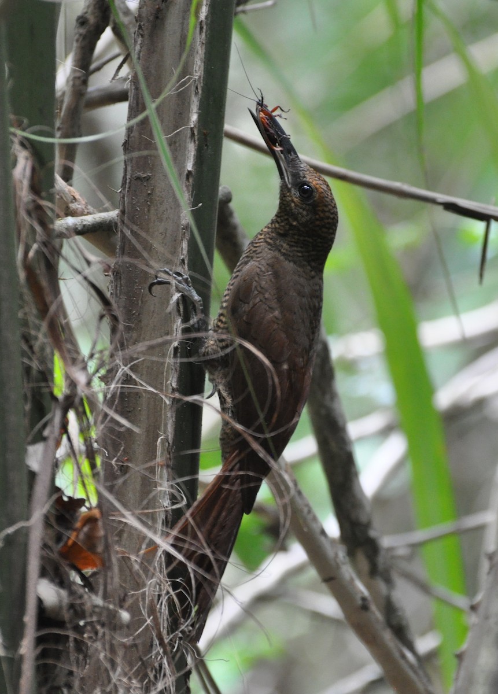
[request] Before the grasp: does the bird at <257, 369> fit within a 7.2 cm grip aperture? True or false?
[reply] true
